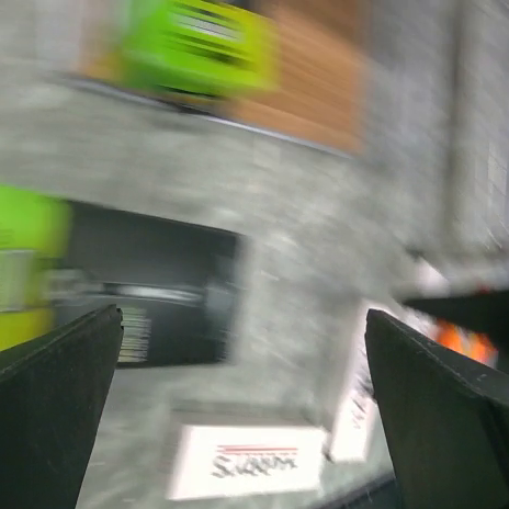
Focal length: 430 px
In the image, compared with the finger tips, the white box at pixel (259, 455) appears lower.
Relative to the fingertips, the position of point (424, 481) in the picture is lower.
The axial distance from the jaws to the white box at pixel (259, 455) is 2.7 centimetres.
